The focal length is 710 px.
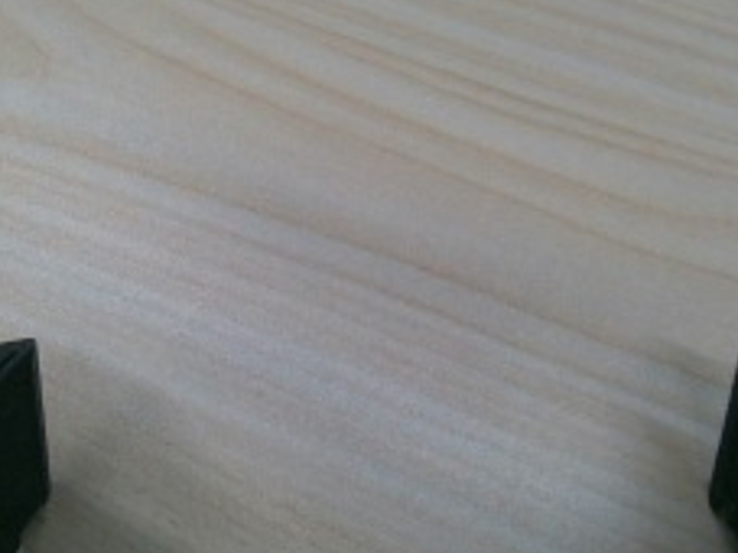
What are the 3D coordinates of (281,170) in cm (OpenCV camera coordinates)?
(-1.6, -1.9, 12.5)

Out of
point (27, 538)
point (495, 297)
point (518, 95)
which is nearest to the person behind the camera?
point (27, 538)

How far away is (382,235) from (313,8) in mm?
55

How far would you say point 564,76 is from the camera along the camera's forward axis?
0.456 feet

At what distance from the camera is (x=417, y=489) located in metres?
0.10

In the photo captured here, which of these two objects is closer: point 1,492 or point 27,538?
point 1,492

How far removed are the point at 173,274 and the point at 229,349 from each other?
1.6cm

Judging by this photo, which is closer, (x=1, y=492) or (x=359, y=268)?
(x=1, y=492)

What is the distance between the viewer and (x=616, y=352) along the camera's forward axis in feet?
0.37

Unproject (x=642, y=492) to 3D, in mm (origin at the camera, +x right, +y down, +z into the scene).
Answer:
(39, 31, 103)

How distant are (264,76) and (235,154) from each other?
19mm

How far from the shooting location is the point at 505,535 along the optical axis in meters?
0.10

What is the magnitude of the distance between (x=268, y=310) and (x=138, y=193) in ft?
0.11

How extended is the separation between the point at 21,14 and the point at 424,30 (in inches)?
3.18

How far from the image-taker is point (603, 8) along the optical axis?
148 mm

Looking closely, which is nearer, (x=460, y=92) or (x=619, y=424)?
(x=619, y=424)

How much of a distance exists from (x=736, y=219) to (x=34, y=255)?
119mm

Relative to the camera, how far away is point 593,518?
0.331ft

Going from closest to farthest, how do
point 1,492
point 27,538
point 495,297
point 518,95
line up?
point 1,492
point 27,538
point 495,297
point 518,95

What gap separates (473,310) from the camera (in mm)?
115

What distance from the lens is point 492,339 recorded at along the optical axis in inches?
4.43

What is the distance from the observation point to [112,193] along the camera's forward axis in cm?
12.0

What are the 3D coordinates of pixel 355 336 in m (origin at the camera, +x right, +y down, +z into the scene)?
(-0.002, 0.010, 0.111)
